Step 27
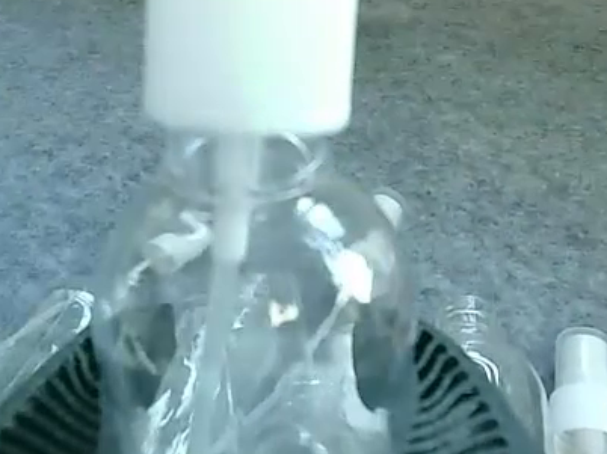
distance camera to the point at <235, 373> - 89 millimeters.
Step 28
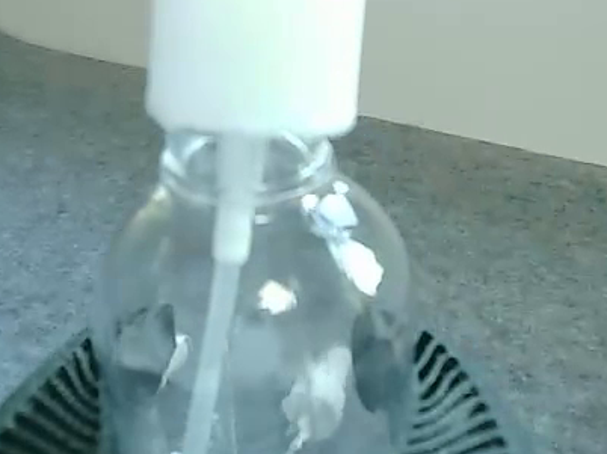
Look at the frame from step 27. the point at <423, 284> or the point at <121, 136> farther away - The point at <121, 136>.
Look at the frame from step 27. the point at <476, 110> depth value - 337 millimeters.
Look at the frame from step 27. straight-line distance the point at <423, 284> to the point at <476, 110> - 118 millimeters.
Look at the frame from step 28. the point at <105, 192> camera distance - 415 millimeters.
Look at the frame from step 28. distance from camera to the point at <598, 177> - 434 millimeters.
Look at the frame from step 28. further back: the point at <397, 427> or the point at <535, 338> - The point at <535, 338>.
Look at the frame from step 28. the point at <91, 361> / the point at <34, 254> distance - 281 millimeters.
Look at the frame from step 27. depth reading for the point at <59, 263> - 262 millimeters.
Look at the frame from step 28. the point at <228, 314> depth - 96 millimeters.
